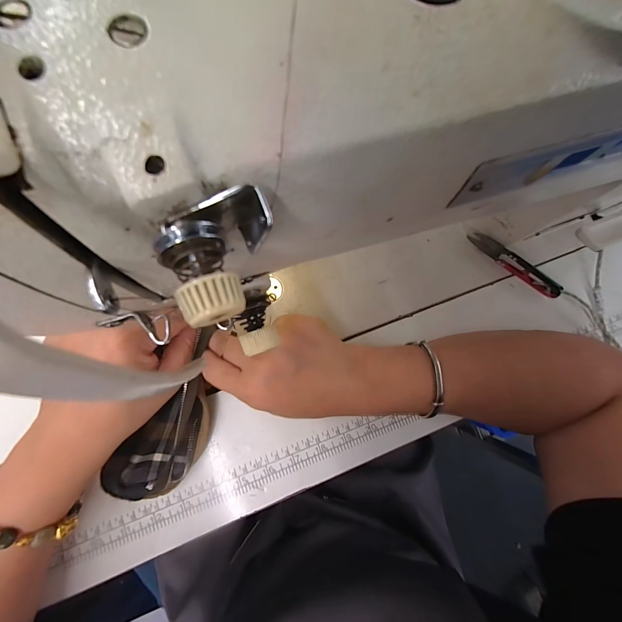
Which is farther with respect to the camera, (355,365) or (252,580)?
(252,580)

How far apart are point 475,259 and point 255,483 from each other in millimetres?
310

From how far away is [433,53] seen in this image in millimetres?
69

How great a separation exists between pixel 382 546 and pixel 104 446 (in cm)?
30.9

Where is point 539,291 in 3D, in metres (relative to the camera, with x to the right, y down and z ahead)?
(0.240, -0.021, 0.300)

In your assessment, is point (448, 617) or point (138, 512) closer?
point (448, 617)

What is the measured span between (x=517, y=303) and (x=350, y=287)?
0.176 metres

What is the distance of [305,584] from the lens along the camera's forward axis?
0.276 meters

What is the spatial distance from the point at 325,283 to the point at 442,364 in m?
0.128

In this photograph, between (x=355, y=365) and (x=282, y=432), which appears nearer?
(x=355, y=365)

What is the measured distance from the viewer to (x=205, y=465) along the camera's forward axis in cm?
25.8

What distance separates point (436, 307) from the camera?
29.0 centimetres

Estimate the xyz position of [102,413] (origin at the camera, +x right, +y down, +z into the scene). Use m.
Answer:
(-0.138, 0.068, 0.190)

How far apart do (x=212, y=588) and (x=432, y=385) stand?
39.3cm

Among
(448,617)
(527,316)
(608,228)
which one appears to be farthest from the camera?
(527,316)

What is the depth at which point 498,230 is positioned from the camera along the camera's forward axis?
271mm

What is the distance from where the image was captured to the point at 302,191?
0.078 meters

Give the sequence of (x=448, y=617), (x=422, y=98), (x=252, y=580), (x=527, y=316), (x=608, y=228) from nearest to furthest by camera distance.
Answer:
(x=422, y=98)
(x=448, y=617)
(x=608, y=228)
(x=527, y=316)
(x=252, y=580)

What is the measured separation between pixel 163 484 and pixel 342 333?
0.200m

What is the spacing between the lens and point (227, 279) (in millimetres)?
68

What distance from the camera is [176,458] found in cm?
24.0

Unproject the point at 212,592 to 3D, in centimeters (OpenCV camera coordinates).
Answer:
(-12.5, 35.5, 36.2)

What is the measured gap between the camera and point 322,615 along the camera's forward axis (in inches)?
8.94
